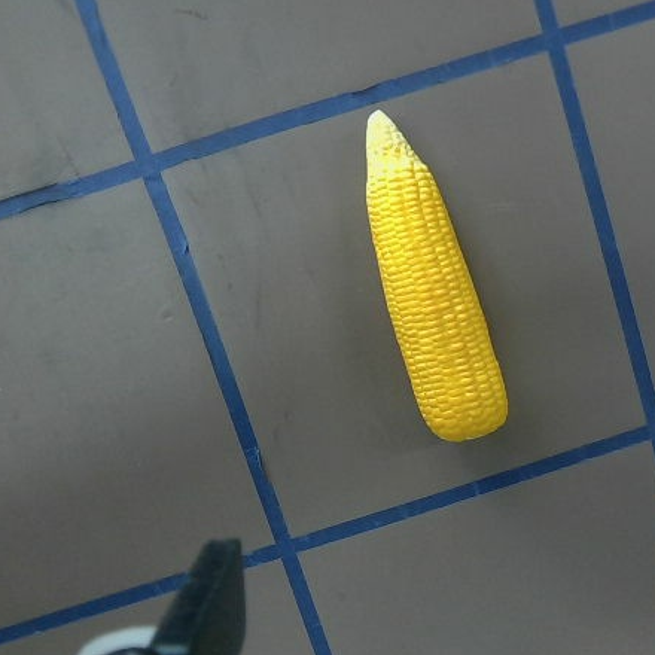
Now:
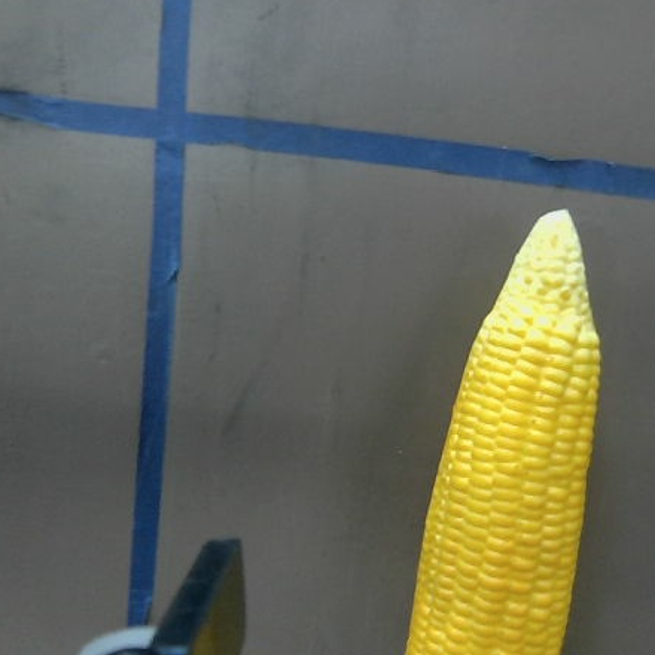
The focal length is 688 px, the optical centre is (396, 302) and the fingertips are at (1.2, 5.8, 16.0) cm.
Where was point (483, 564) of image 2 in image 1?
[421, 303]
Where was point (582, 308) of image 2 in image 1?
[410, 154]
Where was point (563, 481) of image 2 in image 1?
[441, 242]
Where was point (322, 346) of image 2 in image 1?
[288, 250]
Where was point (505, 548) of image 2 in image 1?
[427, 288]
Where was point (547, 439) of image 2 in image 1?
[421, 223]
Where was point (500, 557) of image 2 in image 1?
[427, 294]
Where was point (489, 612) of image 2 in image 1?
[437, 326]
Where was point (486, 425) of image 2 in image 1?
[389, 233]
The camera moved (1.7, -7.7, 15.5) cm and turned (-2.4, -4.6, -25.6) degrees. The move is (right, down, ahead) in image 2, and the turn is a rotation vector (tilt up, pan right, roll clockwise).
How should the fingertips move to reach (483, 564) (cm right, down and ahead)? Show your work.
Same point in image 1: (421, 303)
Lens distortion: small
Corrected for the turn = (421, 303) rotated by (2.4, 4.6, 25.6) degrees = (478, 298)
Shift in y = 298 − 564 = -266 px
Pixels from centre = 298 − 302 = -4 px
Depth = (focal length × move down − pixels from centre × move ahead) ÷ shift = (688 × (-7.7) − (-4) × 15.5) ÷ (-266) = (-5297.6 − (-62)) ÷ (-266) = -5235.6 ÷ (-266) = 19.7 cm
Right of the camera = (x − centre x) × depth ÷ focal length = (483 − 396) × 19.7 ÷ 688 = 2.5 cm
Down from the camera = (y − centre y) × depth ÷ focal length = (564 − 302) × 19.7 ÷ 688 = 7.5 cm
Offset = (right, down, depth) − fingertips = (2.5, 7.5, 19.7) − (1.2, 5.8, 16.0) = (1.3, 1.7, 3.7) cm
If I closed now, would that point be between the fingertips? no
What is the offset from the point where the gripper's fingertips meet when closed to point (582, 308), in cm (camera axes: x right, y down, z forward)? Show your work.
Same point in image 1: (410, 154)
Lens distortion: small
Corrected for the turn = (410, 154) rotated by (2.4, 4.6, 25.6) degrees = (534, 156)
Shift in y = 156 − 308 = -152 px
Pixels from centre = 156 − 302 = -146 px
Depth = (focal length × move down − pixels from centre × move ahead) ÷ shift = (688 × (-7.7) − (-146) × 15.5) ÷ (-152) = (-5297.6 − (-2263)) ÷ (-152) = -3034.6 ÷ (-152) = 20.0 cm
Right of the camera = (x − centre x) × depth ÷ focal length = (582 − 396) × 20.0 ÷ 688 = 5.4 cm
Down from the camera = (y − centre y) × depth ÷ focal length = (308 − 302) × 20.0 ÷ 688 = 0.2 cm
Offset = (right, down, depth) − fingertips = (5.4, 0.2, 20.0) − (1.2, 5.8, 16.0) = (4.2, -5.6, 4.0) cm
If I closed now, would that point be between the fingertips? no
